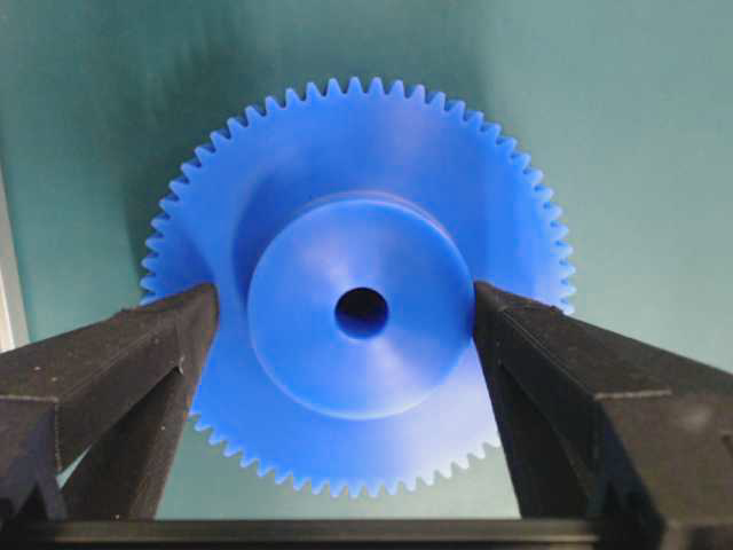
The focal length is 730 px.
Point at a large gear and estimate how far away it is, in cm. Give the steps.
Location: (341, 214)
Edges: (170, 186), (475, 350)
Size in the image = √((475 - 170)² + (350 - 186)²) = 346 px
Physical size ≈ 7.5 cm
Distance from the camera = focal length × physical size / size in the image = 730 × 7.5 / 346 = 15.8 cm
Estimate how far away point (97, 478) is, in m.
0.13
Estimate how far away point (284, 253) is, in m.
0.15
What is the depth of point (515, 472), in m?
0.13
